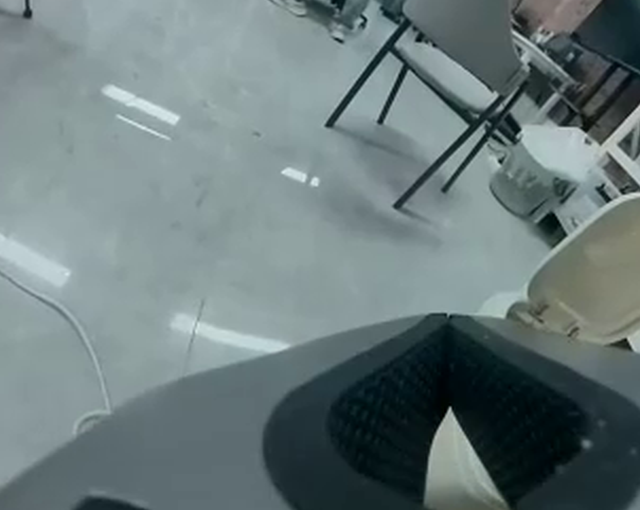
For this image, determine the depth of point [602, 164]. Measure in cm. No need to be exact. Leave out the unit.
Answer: 108
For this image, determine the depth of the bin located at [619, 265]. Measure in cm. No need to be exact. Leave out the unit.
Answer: 30
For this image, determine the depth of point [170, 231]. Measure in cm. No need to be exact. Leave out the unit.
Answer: 75
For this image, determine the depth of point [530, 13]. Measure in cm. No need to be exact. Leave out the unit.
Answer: 250
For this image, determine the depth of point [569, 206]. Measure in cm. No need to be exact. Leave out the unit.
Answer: 121
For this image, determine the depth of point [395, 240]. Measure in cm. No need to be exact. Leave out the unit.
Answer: 100
